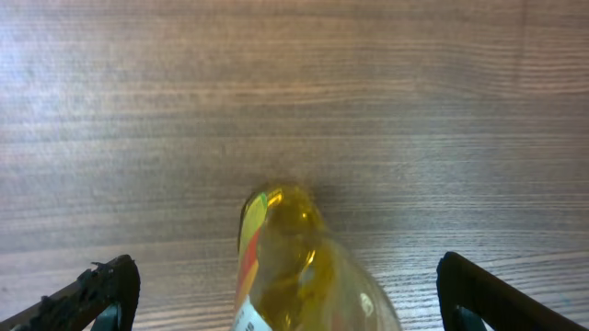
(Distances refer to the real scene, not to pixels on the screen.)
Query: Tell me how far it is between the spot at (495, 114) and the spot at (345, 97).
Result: roughly 10.9 centimetres
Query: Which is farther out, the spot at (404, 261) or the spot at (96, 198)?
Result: The spot at (404, 261) is further away.
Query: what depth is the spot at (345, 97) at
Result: Around 19.0 centimetres.
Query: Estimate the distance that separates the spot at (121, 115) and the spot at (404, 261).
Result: About 20.6 centimetres apart.
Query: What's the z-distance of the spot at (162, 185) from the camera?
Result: Approximately 18.1 centimetres.
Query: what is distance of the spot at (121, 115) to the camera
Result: Roughly 17.4 centimetres from the viewpoint.
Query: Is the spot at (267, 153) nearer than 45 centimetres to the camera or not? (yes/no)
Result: yes
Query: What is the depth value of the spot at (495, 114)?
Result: That's 20.6 centimetres.
